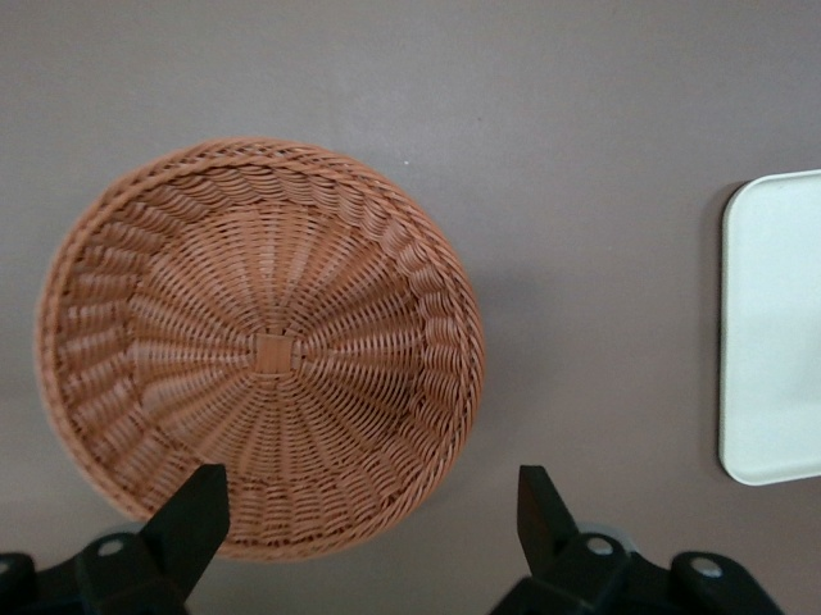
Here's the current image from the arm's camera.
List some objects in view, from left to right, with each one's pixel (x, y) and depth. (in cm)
round wicker basket: [284, 315], 36.5 cm
white plastic tray: [770, 432], 43.0 cm

